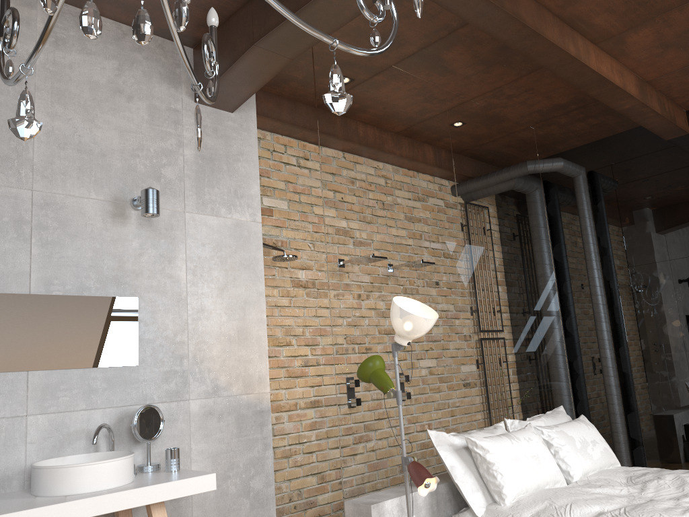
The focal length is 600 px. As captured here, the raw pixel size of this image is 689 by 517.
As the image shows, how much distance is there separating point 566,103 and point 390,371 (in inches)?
120

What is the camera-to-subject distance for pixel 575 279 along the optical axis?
627 cm

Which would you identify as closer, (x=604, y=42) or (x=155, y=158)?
(x=155, y=158)

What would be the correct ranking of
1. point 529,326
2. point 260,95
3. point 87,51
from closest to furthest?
point 87,51 → point 260,95 → point 529,326

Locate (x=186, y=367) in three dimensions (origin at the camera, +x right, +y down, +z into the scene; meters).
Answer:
(-0.92, 0.64, 3.48)

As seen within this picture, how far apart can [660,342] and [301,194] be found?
365 centimetres

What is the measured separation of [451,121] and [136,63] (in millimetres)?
2416

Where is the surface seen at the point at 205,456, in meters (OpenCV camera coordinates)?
(-0.81, 1.15, 3.46)

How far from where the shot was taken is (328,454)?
4624 millimetres

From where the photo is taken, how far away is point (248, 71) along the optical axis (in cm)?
365

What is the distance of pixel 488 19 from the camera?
11.4ft

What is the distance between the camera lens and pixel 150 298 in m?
3.41

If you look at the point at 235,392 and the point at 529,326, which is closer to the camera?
the point at 235,392

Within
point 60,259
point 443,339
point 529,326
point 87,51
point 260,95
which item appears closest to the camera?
point 60,259

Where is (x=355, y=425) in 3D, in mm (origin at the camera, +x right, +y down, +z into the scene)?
(64, 970, 3460)

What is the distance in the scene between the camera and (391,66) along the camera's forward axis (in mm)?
4351

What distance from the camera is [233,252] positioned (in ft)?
12.7

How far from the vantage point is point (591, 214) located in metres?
6.01

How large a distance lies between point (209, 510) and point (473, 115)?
3.61m

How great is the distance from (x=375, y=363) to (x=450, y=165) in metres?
1.95

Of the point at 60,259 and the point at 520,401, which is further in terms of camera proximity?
the point at 520,401

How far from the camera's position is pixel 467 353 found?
14.2 ft

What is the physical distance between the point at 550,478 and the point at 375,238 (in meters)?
1.81
